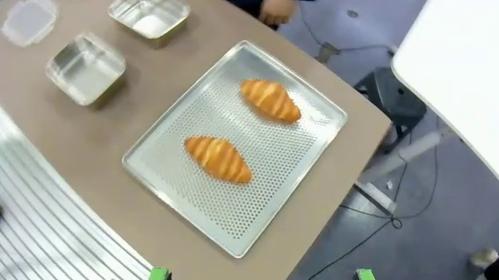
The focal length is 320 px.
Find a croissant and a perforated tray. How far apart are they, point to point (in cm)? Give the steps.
Croissant: at (217, 156), depth ≈ 59.2 cm
Perforated tray: at (229, 211), depth ≈ 61.7 cm
Difference in the image plane ≈ 10.8 cm
Depth difference = 61.7 − 59.2 = 2.5 cm
Distance = √(difference in the image plane² + depth difference²) = √(10.8² + 2.5²) = 11.1 cm
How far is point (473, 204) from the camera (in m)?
1.767
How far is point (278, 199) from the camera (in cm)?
63.8
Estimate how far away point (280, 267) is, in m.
0.610
